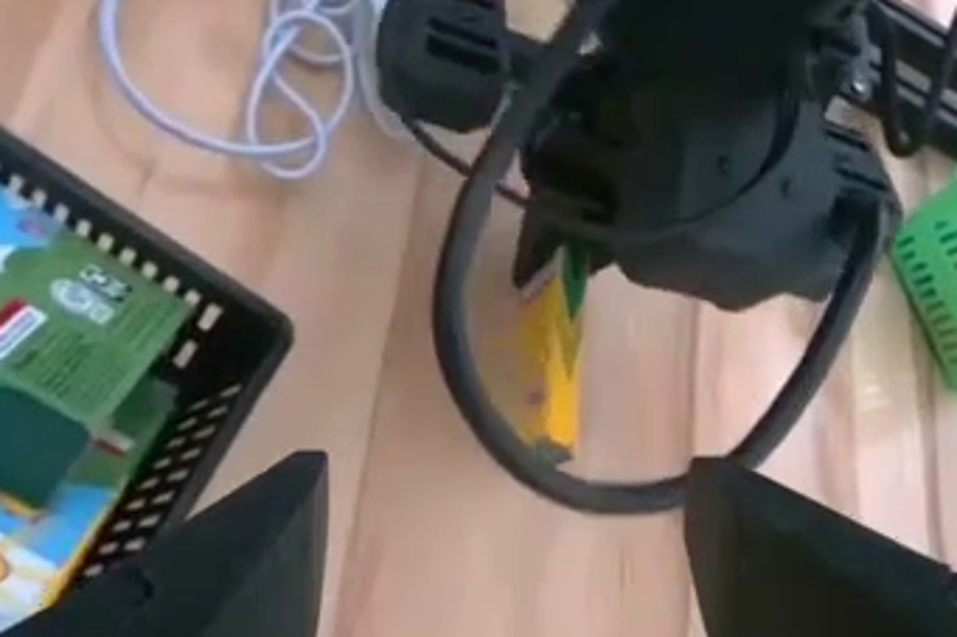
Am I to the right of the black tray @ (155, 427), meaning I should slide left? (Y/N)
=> Y
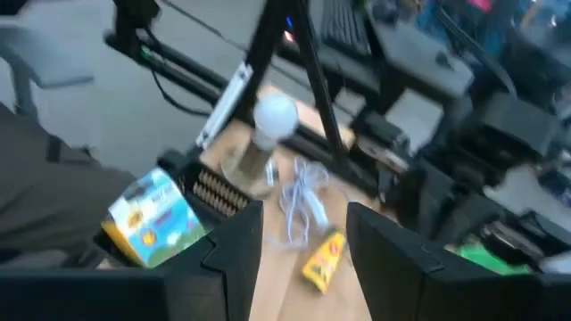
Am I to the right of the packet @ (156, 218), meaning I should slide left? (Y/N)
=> Y
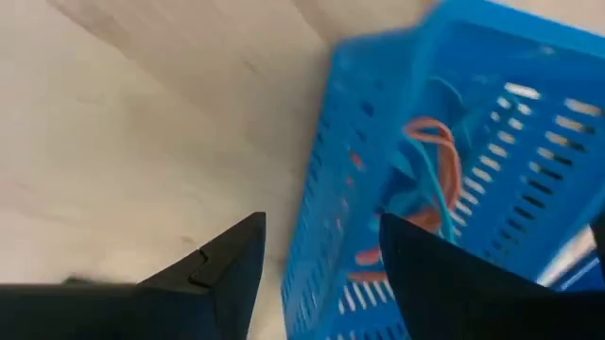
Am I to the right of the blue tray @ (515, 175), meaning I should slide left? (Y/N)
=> N
